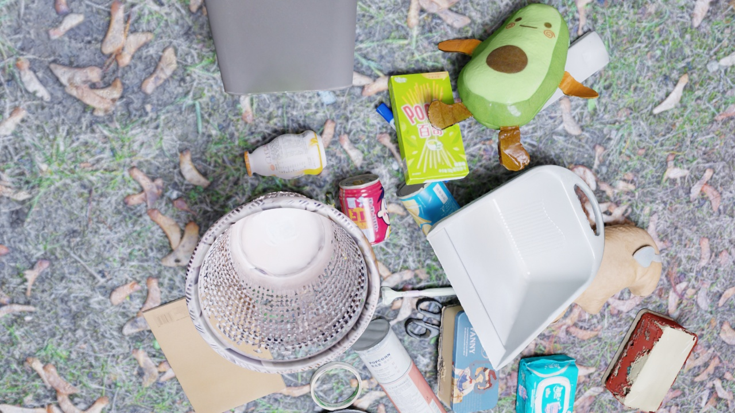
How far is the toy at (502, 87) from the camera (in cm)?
71.5
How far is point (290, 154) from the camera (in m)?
0.699
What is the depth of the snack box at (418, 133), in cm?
73.4
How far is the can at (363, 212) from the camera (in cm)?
77.0
